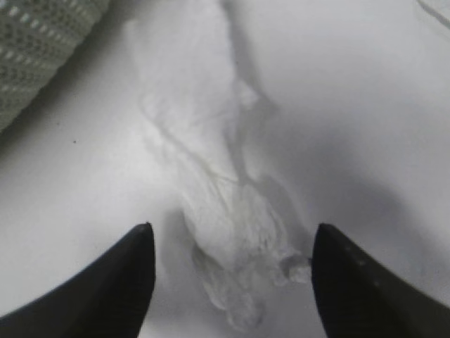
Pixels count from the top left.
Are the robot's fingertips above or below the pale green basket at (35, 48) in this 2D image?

In the 2D image, the robot's fingertips are below the pale green basket at (35, 48).

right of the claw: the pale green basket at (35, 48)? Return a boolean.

false

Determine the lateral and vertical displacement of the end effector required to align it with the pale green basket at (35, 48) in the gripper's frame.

Go 2.4 inches to the left and 2.6 inches up.

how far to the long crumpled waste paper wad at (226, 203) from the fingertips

0.8 inches away.

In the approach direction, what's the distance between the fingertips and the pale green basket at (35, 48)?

0.3 inches.

